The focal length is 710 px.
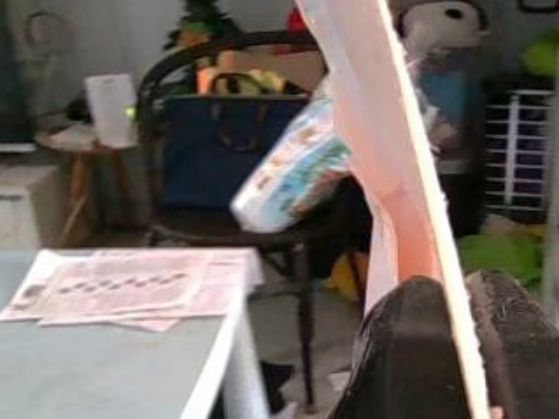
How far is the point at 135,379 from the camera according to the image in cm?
88.8

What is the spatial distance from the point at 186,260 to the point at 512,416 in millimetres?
1116

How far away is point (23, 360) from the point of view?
0.943 meters

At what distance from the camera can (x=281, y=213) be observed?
1.417m

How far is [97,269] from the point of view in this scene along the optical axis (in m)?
1.160

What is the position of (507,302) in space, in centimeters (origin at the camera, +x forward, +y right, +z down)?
(8.0, 2.6, 1.1)

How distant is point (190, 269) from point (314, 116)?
1.368 ft

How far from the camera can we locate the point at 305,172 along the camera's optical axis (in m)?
1.373

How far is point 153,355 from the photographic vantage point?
92.8 cm

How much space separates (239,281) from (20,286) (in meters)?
0.323

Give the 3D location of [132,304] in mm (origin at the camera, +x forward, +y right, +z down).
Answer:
(1044, -204, 135)

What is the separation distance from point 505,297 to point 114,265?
111.9 cm

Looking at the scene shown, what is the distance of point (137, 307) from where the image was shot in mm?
1037

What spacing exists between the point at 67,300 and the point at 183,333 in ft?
0.673

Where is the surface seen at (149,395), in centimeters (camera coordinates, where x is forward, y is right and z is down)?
(85.9, -15.0, 21.9)

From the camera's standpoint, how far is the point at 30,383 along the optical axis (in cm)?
90.1

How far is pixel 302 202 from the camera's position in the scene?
1410 millimetres
